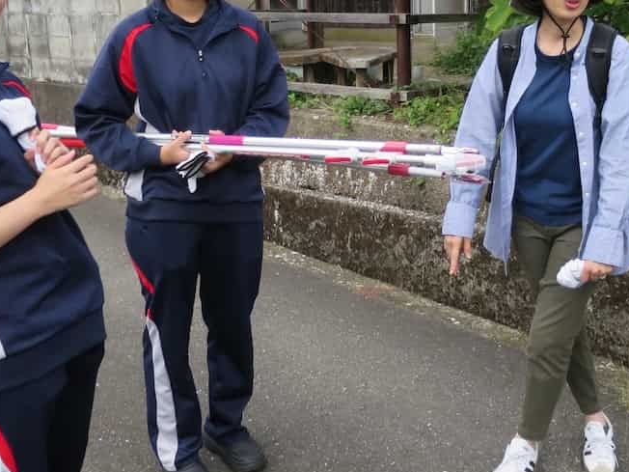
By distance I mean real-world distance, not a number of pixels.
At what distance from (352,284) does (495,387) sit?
1408mm

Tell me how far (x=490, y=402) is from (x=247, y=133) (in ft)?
5.32

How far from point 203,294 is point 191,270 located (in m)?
0.14

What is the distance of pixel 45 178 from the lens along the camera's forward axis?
6.41 ft

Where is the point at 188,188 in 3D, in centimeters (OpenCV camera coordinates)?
(-40, -16, 269)

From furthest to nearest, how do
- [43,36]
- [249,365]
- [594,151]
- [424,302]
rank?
[43,36] > [424,302] > [249,365] > [594,151]

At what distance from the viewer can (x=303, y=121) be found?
230 inches

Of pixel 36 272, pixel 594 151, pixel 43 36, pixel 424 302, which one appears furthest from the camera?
pixel 43 36

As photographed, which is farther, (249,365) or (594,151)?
(249,365)

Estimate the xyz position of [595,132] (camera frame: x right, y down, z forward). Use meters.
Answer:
(0.92, -0.33, 2.56)

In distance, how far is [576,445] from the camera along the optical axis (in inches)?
124

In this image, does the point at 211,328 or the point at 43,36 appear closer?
the point at 211,328

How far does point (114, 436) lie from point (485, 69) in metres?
2.05

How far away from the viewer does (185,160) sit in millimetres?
2597

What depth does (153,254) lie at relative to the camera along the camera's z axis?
9.07 feet

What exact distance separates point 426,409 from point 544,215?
1.16 meters

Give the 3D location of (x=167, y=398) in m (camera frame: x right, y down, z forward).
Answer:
(-0.49, 0.54, 2.90)

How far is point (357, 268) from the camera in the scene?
4.98 metres

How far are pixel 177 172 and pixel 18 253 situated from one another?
0.71 m

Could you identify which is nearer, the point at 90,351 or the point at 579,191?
the point at 90,351

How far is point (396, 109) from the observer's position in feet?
18.0

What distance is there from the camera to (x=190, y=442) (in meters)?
2.98

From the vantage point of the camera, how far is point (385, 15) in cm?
554
